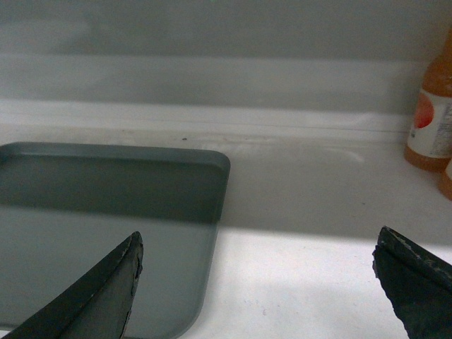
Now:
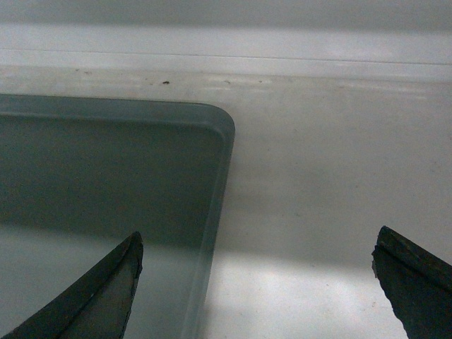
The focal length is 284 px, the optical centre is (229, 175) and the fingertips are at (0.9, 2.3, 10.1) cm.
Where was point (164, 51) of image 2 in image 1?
[184, 119]
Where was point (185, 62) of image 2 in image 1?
[197, 126]
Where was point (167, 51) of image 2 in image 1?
[186, 119]
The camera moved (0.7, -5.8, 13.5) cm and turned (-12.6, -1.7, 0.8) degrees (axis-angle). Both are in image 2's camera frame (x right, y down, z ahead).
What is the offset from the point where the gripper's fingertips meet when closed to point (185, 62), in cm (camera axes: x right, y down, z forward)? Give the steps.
Match in image 1: (197, 126)
Lens distortion: small
Without the rotation = (197, 126) rotated by (12.6, 1.7, -0.8) degrees = (203, 59)
Parallax in x = 203 − 185 = 18 px
Pixels from centre = 203 − 229 = -26 px
Depth = (focal length × move right − pixels from centre × move ahead) ÷ parallax = (284 × 0.7 − (-26) × 13.5) ÷ 18 = (198.8 − (-351)) ÷ 18 = 549.8 ÷ 18 = 30.5 cm
Right of the camera = (x − centre x) × depth ÷ focal length = (185 − 229) × 30.5 ÷ 284 = -4.7 cm
Down from the camera = (y − centre y) × depth ÷ focal length = (62 − 175) × 30.5 ÷ 284 = -12.1 cm
From the fingertips = (right, down, depth) − fingertips = (-4.7, -12.1, 30.5) − (0.9, 2.3, 10.1) = (-5.6, -14.4, 20.4) cm
Between the fingers? no
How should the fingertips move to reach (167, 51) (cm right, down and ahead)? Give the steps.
Match in image 1: (186, 119)
Lens distortion: small
Without the rotation = (186, 119) rotated by (12.6, 1.7, -0.8) degrees = (191, 51)
Parallax in x = 191 − 167 = 24 px
Pixels from centre = 191 − 229 = -38 px
Depth = (focal length × move right − pixels from centre × move ahead) ÷ parallax = (284 × 0.7 − (-38) × 13.5) ÷ 24 = (198.8 − (-513)) ÷ 24 = 711.8 ÷ 24 = 29.7 cm
Right of the camera = (x − centre x) × depth ÷ focal length = (167 − 229) × 29.7 ÷ 284 = -6.5 cm
Down from the camera = (y − centre y) × depth ÷ focal length = (51 − 175) × 29.7 ÷ 284 = -13.0 cm
From the fingertips = (right, down, depth) − fingertips = (-6.5, -13.0, 29.7) − (0.9, 2.3, 10.1) = (-7.4, -15.3, 19.6) cm
Between the fingers? no
